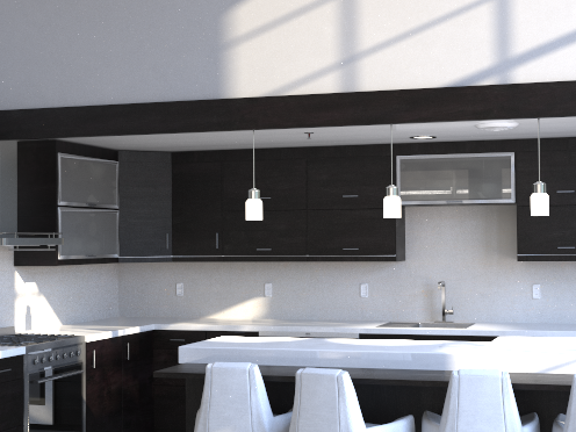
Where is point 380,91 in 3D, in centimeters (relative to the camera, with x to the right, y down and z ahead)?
(53, -72, 590)

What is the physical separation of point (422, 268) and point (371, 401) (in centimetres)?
298

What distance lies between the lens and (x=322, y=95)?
19.7 feet

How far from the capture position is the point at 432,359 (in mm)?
5214

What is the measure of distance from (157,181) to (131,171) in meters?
0.23

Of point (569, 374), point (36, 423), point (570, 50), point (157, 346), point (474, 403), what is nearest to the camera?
point (474, 403)

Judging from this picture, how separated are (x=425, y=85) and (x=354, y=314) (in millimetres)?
2954

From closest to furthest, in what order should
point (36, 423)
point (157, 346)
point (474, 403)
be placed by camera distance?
point (474, 403) → point (36, 423) → point (157, 346)

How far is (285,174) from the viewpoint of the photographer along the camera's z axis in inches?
324

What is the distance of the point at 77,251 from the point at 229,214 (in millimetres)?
1299

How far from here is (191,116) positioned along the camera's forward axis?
6.28 metres

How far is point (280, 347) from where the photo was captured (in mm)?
5537

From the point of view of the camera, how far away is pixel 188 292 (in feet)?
29.0

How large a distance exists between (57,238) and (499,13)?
3384 mm

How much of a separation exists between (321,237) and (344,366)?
2.81 meters

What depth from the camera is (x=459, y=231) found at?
8090mm

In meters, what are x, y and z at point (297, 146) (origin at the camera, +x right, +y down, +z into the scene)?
(0.08, -0.55, 8.21)

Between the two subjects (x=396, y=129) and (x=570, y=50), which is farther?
(x=396, y=129)

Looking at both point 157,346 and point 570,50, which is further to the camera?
point 157,346

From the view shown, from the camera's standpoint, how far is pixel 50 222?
24.5ft

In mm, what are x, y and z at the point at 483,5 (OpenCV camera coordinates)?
(1099, -1183, 5746)

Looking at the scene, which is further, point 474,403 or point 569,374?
point 569,374

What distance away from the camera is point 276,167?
8241mm
